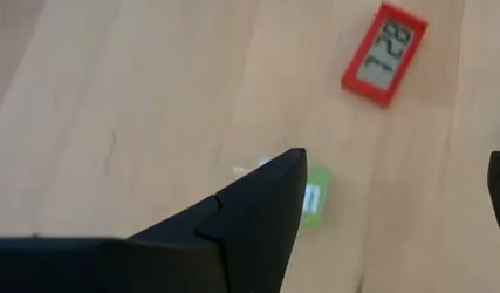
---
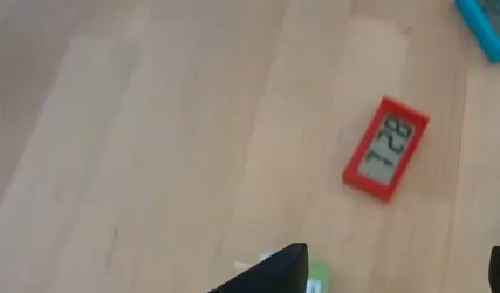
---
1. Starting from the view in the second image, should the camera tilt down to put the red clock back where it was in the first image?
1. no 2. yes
2.
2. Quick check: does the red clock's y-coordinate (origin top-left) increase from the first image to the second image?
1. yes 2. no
1.
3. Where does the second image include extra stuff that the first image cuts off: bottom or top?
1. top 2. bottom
1.
